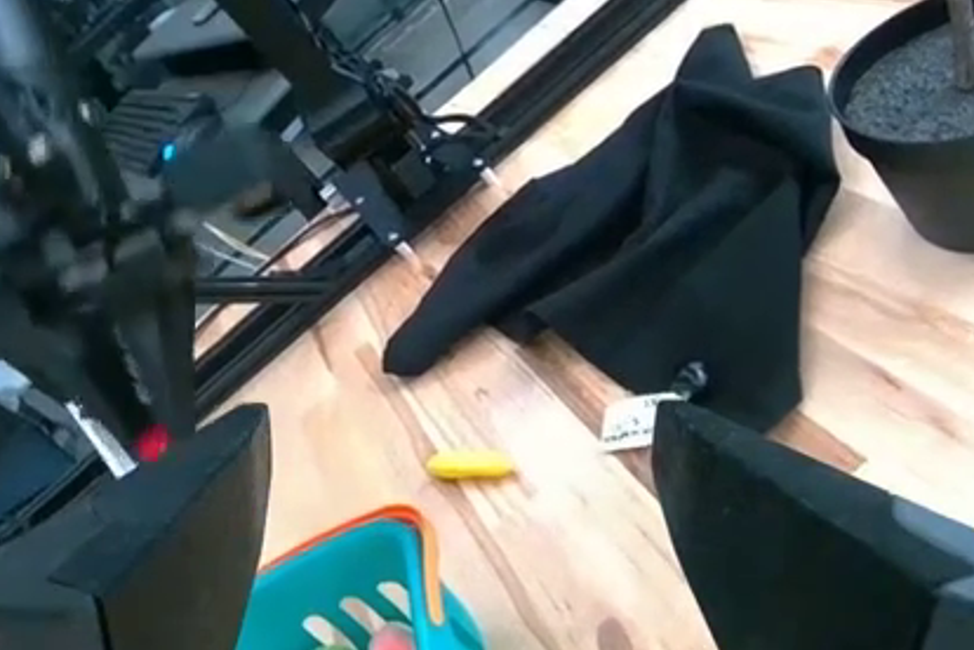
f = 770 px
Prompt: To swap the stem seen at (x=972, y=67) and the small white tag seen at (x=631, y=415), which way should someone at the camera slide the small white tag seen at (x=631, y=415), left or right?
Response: Right

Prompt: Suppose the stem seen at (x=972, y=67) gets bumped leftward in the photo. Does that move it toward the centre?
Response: Yes

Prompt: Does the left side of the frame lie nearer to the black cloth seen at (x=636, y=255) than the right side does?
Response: No

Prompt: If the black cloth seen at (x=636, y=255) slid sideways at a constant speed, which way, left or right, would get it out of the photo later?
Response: Left

